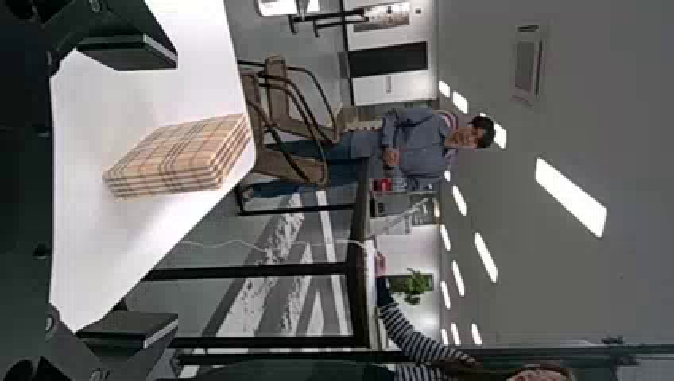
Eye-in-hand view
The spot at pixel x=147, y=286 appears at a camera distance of 1.5 metres.
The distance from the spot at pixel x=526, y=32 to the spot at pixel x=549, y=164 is 1.5 metres.
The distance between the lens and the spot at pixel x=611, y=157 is 2.5 metres.
